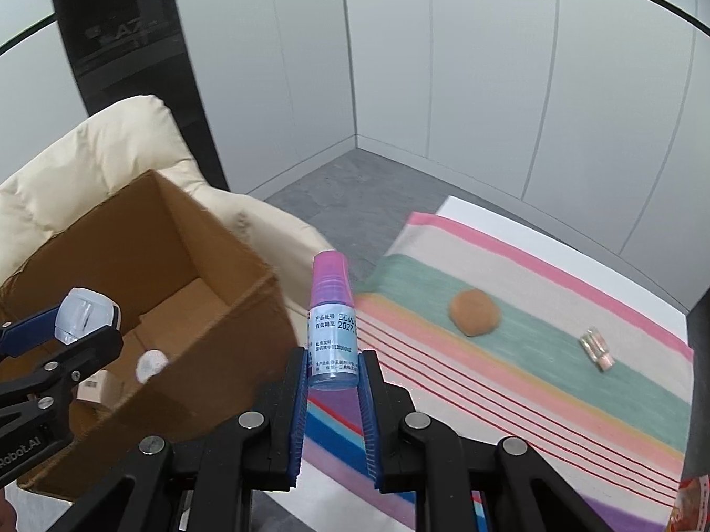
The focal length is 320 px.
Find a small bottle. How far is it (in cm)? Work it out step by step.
Position in the image: (331, 322)
Opposite edges: (309, 320), (355, 320)
Span in the image = 355 - 309 = 46 px
Actual span ≈ 1.8 cm
Distance from the camera = focal length × actual span / span in the image = 320 × 1.8 / 46 = 12.5 cm
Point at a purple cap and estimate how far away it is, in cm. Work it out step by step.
Position in the image: (331, 287)
Opposite edges: (312, 280), (348, 277)
Span in the image = √((348 - 312)² + (280 - 277)²) = 36 px
Actual span ≈ 1.5 cm
Distance from the camera = focal length × actual span / span in the image = 320 × 1.5 / 36 = 13.3 cm
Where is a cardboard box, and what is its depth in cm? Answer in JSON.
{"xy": [194, 293], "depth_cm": 50.1}
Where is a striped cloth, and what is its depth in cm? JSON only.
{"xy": [542, 372], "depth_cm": 31.7}
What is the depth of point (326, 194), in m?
1.368
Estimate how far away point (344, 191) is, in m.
1.373
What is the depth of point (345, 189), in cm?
137.8
